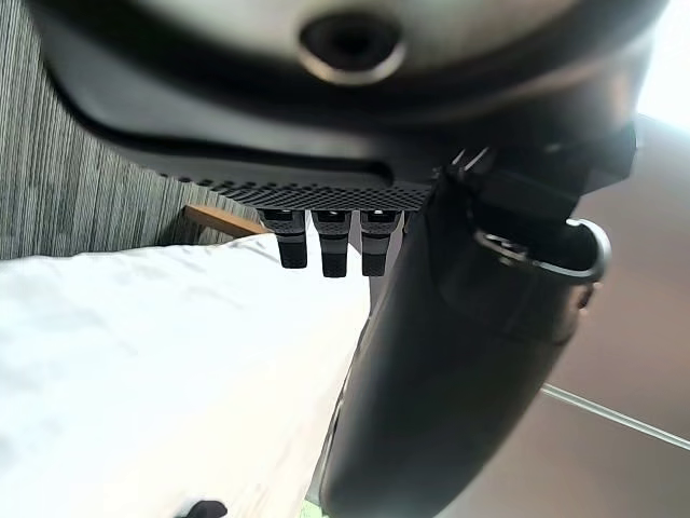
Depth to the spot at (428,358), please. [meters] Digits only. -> 0.062
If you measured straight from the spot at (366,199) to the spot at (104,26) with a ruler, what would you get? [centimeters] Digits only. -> 5.6
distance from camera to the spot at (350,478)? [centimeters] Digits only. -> 8.0
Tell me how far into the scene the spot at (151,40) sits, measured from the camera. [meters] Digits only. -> 0.040
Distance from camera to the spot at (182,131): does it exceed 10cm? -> no
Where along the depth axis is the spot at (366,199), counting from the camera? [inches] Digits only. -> 3.3
